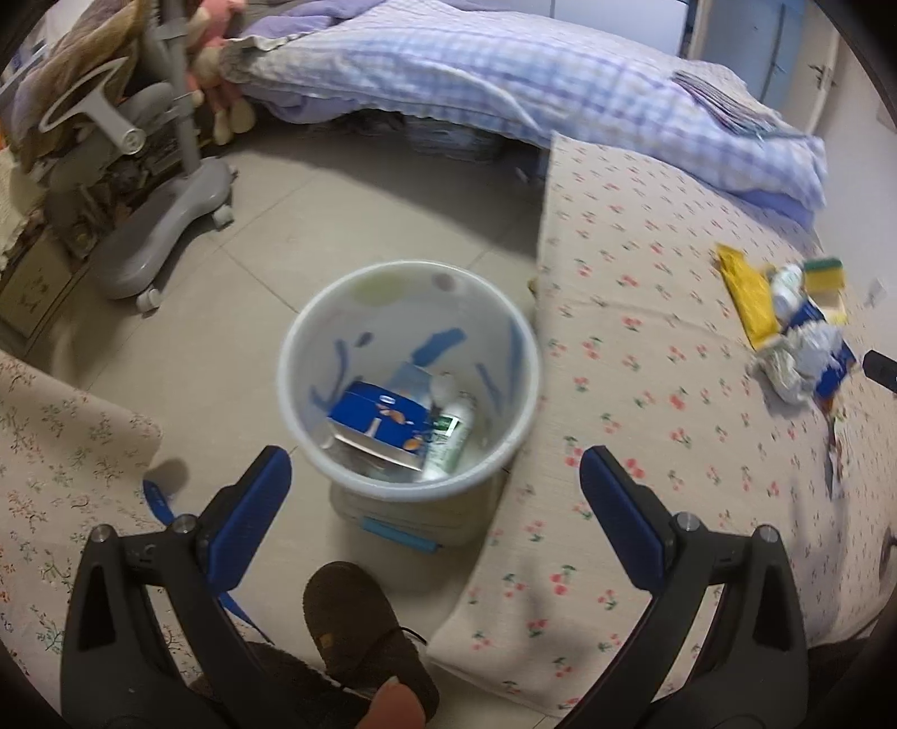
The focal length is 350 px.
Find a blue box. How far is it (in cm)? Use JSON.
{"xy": [371, 419], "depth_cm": 32.2}
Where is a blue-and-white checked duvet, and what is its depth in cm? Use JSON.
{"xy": [512, 74], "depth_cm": 45.0}
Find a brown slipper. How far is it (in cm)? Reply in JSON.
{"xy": [363, 644], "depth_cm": 28.4}
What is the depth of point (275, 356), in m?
0.587
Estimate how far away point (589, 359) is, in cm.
22.2
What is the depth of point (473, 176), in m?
0.855
